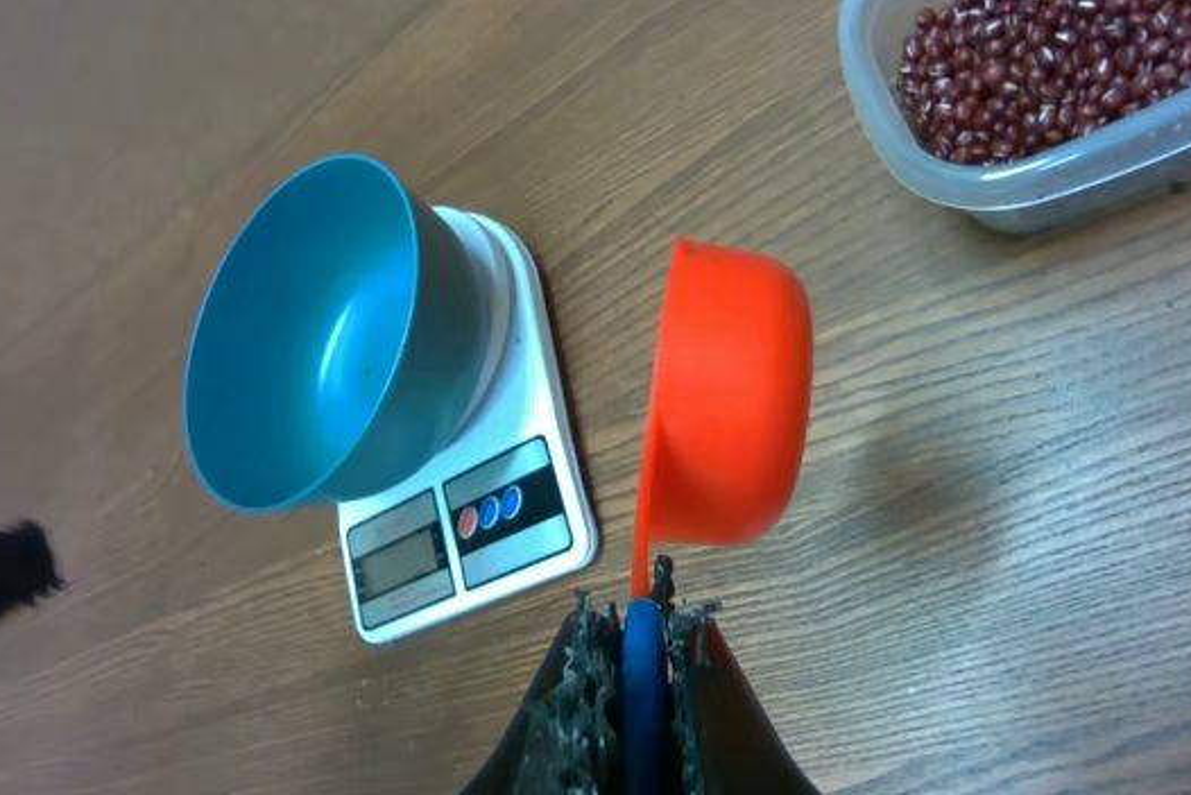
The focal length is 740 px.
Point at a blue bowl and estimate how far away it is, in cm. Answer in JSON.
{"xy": [336, 361], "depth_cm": 40.4}
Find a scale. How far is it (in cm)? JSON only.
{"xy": [476, 531], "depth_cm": 35.4}
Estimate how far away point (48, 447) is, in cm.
67.2
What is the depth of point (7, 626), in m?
0.622
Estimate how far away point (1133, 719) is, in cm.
22.4
